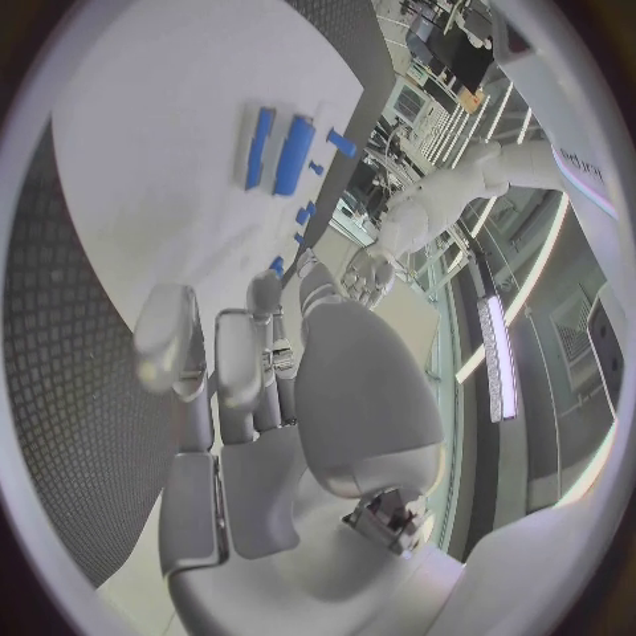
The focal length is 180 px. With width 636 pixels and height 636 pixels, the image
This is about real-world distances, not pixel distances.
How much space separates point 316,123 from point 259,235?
0.449 ft

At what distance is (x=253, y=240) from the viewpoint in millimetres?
215

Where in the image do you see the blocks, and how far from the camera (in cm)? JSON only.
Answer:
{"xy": [290, 155], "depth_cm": 13.3}

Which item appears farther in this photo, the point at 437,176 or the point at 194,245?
the point at 437,176

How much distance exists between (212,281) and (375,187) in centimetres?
182.2

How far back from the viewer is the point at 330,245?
115.6 cm

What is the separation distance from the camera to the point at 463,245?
3.072 feet

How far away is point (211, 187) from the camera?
4.15 inches

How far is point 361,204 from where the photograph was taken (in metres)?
1.66

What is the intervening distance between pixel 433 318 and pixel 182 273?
1498mm

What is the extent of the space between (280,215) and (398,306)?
1.14m

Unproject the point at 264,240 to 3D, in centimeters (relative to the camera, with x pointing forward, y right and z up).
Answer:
(24.5, -6.9, 8.9)

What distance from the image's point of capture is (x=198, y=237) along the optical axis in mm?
122

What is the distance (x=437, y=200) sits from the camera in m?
0.29

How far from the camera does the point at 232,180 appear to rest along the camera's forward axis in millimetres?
121

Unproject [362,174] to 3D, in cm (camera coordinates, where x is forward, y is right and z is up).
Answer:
(146.4, 48.1, 110.0)

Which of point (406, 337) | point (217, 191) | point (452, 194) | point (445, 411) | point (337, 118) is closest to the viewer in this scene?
point (217, 191)

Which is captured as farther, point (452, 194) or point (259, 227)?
point (452, 194)
